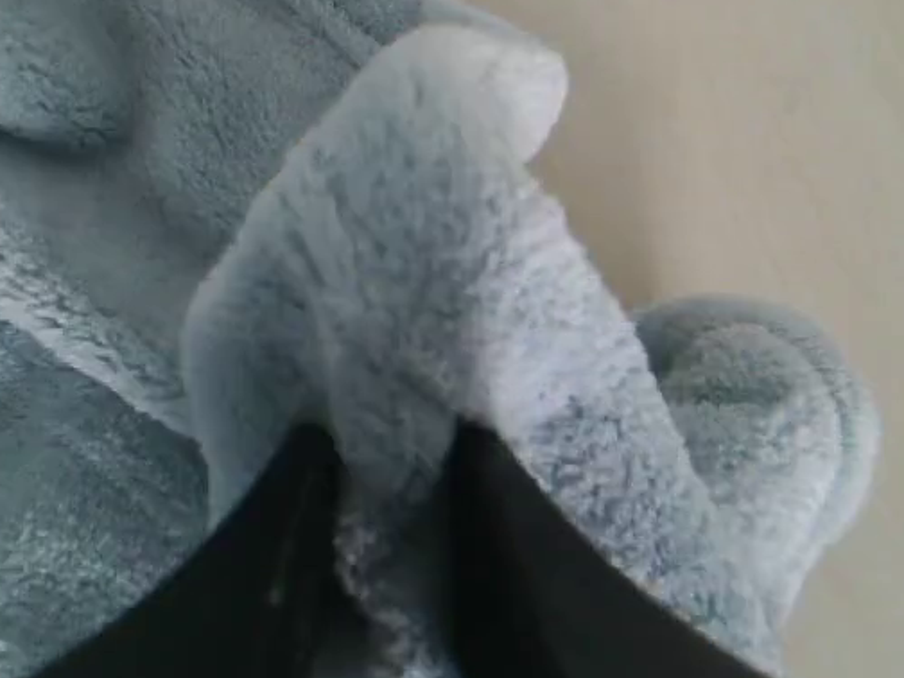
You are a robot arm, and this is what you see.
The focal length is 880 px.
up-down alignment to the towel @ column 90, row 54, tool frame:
Up by 4.5 centimeters
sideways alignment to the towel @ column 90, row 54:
Left by 6.5 centimeters
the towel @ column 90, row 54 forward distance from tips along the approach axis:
9.3 centimeters
